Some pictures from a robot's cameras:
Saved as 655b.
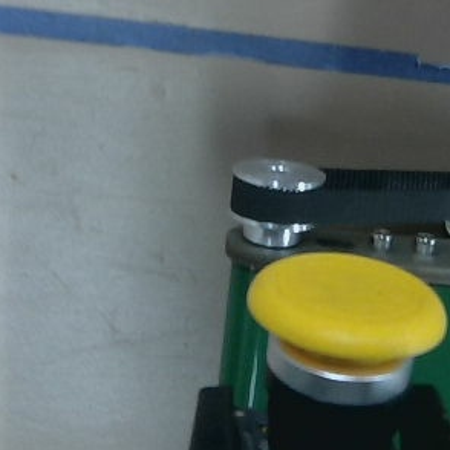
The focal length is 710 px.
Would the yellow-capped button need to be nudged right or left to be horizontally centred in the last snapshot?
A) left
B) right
A) left
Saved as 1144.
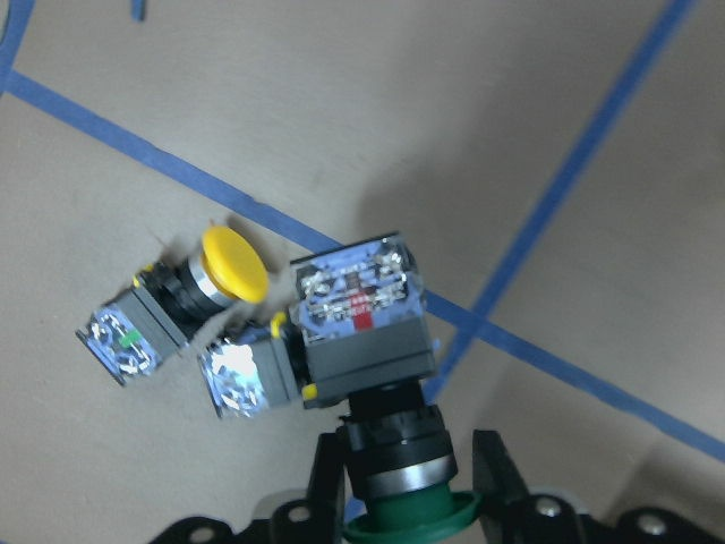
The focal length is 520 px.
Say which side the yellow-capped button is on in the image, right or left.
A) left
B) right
A) left
